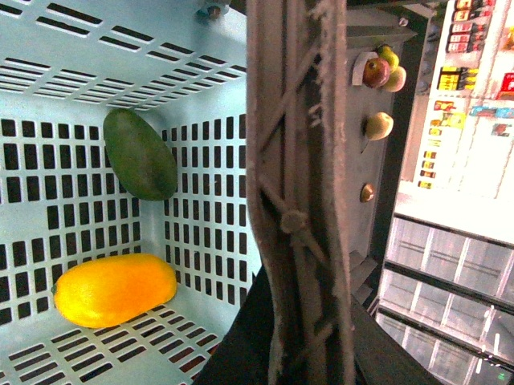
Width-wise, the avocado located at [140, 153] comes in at 2.2 inches.
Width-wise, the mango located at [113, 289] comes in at 2.5 inches.
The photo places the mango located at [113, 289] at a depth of 11.7 inches.
